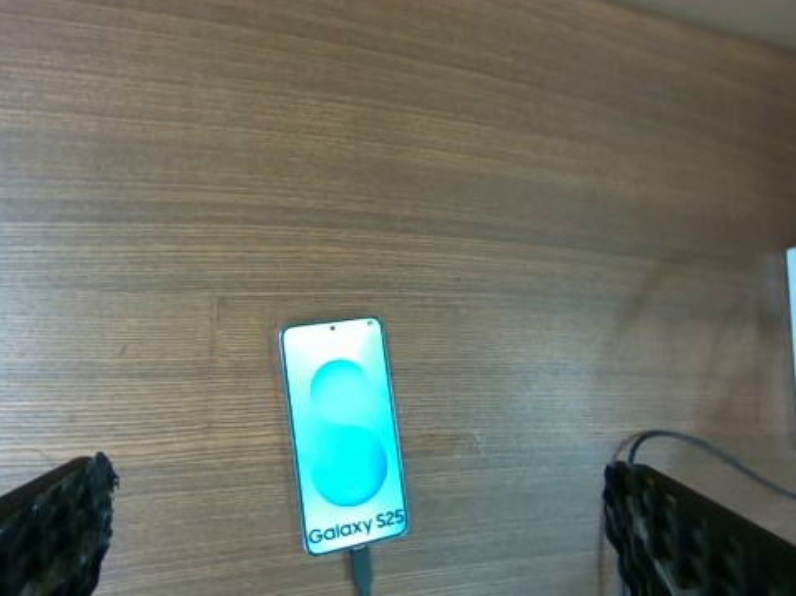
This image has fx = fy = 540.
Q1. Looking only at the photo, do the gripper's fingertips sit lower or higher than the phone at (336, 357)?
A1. Lower.

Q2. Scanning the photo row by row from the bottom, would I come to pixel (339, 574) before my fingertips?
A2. Yes.

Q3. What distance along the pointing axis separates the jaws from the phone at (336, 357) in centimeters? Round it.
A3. 23 centimeters.

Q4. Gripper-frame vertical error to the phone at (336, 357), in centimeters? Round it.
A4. Down: 12 centimeters.

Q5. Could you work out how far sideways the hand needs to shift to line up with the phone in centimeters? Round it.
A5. Left: 2 centimeters.

